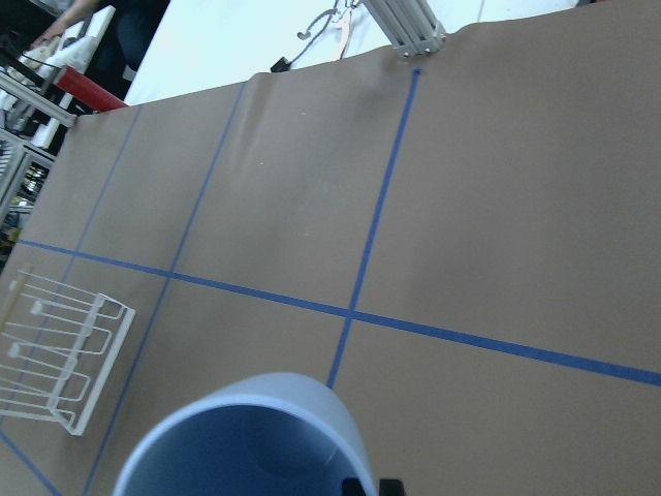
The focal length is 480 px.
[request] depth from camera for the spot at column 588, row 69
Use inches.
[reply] 19.7 in
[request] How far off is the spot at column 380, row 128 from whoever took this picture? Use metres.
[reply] 0.640 m
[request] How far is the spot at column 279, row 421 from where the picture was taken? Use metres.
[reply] 0.240 m
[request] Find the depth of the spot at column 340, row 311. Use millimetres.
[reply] 565 mm
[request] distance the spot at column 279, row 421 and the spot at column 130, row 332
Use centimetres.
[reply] 63.1 cm
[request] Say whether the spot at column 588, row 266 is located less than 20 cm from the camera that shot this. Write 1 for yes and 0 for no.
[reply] 0
